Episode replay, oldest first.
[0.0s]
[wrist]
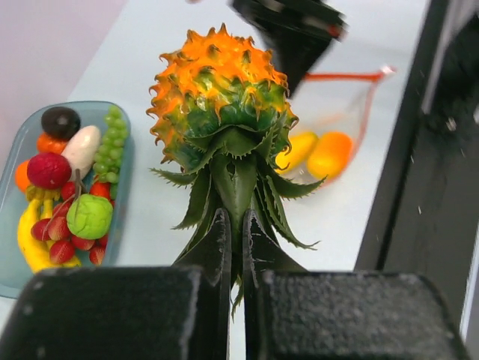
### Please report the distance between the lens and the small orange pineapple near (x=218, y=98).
approx. 0.151 m

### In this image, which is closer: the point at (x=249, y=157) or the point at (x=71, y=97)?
the point at (x=249, y=157)

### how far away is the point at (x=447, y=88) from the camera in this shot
approx. 0.512 m

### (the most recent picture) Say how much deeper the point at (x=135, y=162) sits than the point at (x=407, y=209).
approx. 0.117 m

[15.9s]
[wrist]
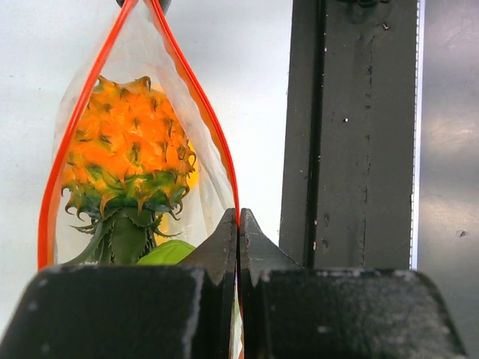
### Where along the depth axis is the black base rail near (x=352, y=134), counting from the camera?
approx. 0.350 m

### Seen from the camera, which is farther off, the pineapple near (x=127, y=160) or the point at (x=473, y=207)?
the point at (x=473, y=207)

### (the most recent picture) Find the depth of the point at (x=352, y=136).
approx. 0.350 m

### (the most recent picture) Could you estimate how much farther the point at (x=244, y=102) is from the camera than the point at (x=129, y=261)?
approx. 0.165 m

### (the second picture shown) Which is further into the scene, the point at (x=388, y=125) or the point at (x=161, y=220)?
the point at (x=388, y=125)

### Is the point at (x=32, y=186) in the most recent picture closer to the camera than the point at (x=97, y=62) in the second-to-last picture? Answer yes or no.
yes

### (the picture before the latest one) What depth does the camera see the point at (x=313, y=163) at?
approx. 0.445 m

